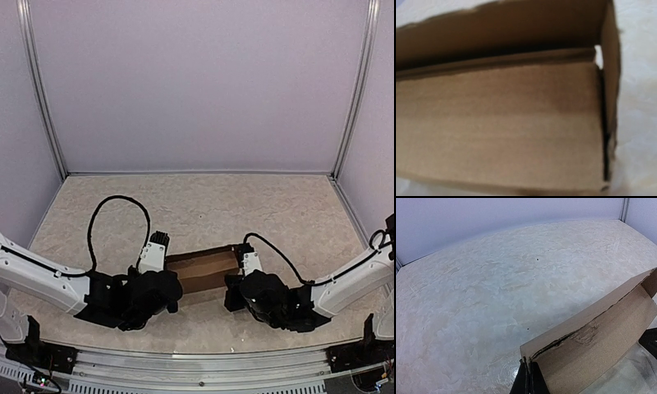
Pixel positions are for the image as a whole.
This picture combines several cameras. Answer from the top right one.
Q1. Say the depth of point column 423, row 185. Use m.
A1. Its depth is about 0.181 meters.

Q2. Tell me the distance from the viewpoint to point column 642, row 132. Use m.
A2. Point column 642, row 132 sits about 0.153 meters away.

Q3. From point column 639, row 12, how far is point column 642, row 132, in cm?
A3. It comes to 17.0 centimeters.

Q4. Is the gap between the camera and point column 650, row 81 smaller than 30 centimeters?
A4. Yep

